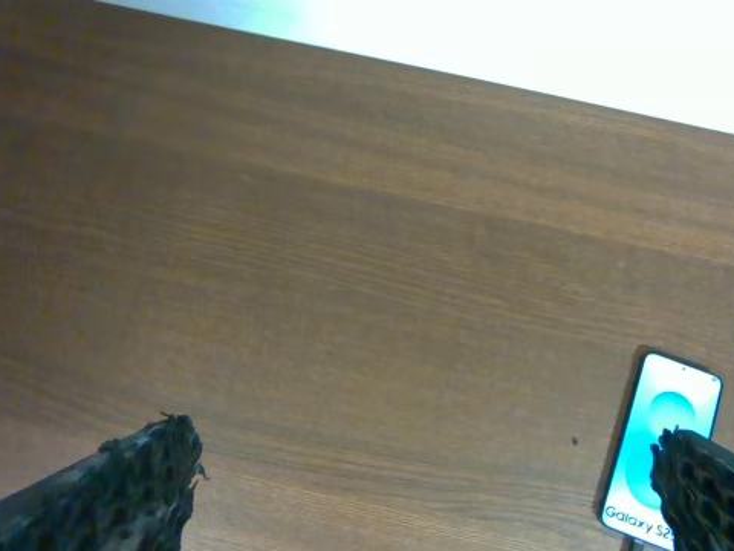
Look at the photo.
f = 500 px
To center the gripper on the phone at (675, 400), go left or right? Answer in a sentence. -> With respect to the fingers, the phone at (675, 400) is located on the right.
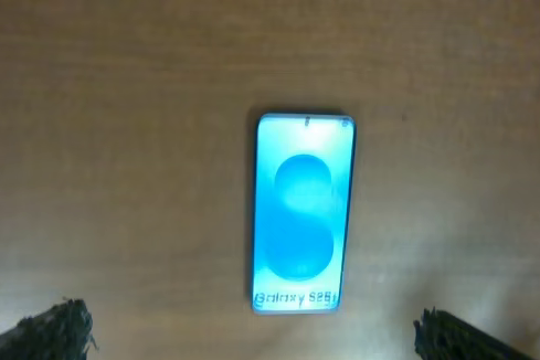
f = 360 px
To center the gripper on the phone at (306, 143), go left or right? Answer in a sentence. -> With respect to the fingers, the phone at (306, 143) is located on the right.
